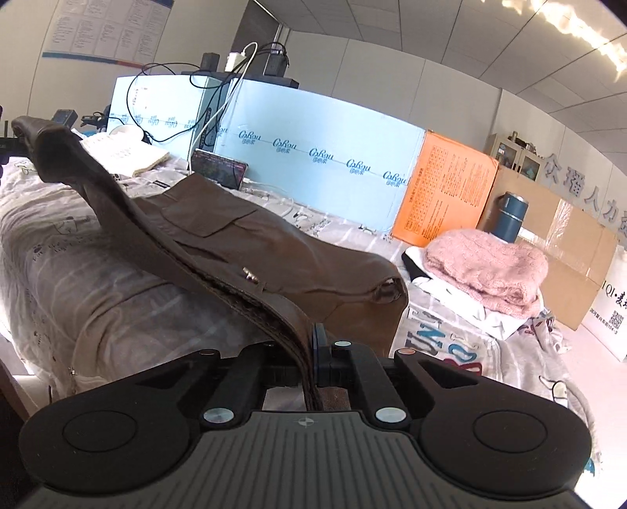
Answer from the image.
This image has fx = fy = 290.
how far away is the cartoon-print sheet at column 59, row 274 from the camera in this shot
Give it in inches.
8.5 in

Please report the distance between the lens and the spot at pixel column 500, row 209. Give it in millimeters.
535 mm

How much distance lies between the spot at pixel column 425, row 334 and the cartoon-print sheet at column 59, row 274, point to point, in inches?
15.9 in

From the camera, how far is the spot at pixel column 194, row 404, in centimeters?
6.4 cm

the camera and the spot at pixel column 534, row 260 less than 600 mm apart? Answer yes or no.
yes

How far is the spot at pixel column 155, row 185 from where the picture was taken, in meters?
0.546 m

